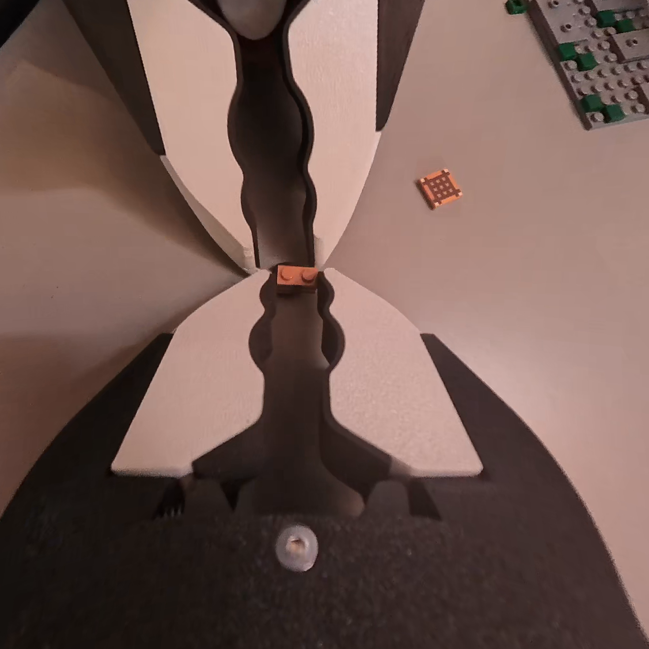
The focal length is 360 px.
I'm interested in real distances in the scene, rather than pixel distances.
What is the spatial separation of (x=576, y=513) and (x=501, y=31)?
23.5cm

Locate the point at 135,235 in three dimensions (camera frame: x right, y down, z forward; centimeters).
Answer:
(-8.2, -4.0, 14.4)

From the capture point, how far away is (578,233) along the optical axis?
175 mm

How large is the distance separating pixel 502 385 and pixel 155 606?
0.148 m

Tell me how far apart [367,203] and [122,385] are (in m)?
0.128

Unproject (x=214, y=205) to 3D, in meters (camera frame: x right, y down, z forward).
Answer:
(-0.039, -0.042, 0.117)

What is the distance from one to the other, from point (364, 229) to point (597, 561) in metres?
0.131

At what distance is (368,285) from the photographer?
15.7 cm

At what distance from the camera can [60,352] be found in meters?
0.134

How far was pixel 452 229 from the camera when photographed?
167mm

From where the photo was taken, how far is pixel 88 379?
134 mm

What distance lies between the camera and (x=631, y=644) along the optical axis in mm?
51

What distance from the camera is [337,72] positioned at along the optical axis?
0.331ft

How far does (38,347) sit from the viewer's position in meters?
0.133

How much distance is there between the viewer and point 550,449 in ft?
0.517

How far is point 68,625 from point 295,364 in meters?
0.107

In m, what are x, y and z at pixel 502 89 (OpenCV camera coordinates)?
(0.091, -0.124, 0.183)
